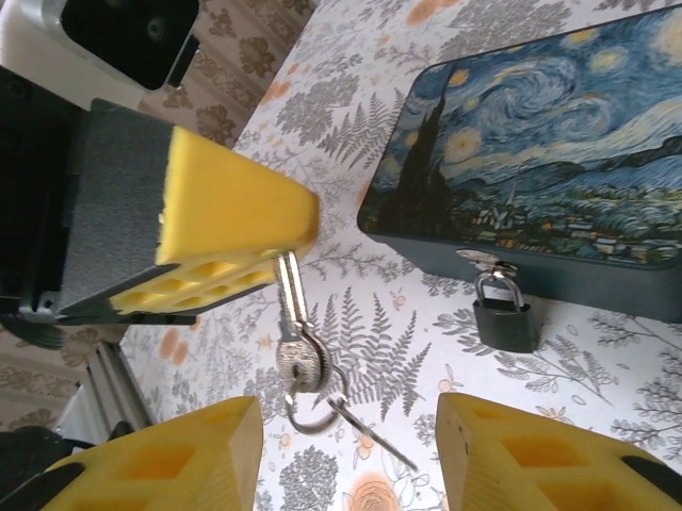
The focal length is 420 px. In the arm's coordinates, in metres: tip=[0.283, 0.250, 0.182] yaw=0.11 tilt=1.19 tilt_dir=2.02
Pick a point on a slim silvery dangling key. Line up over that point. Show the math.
Slim silvery dangling key: pixel (289, 301)
Spot straight below the gripper: (569, 483)
Error right in the picture ≈ -0.013 m
Error up in the picture ≈ 0.030 m
Picture right, in the arm's axes = (cos(yaw), sin(yaw)) = (cos(0.11), sin(0.11)) = (0.994, 0.110)
Picture up, in the arm's axes = (-sin(yaw), cos(yaw)) = (-0.110, 0.994)
Move = error right · picture right + error up · picture up = -0.013 · (0.994, 0.110) + 0.030 · (-0.110, 0.994) = (-0.016, 0.028) m
Goal = tip + move = (0.283, 0.250) + (-0.016, 0.028) = (0.267, 0.278) m
Distance to move = √((-0.016)² + 0.028²) = 0.032 m
Already lined up (within 0.02 m)? 0.032 ≥ 0.02, so no
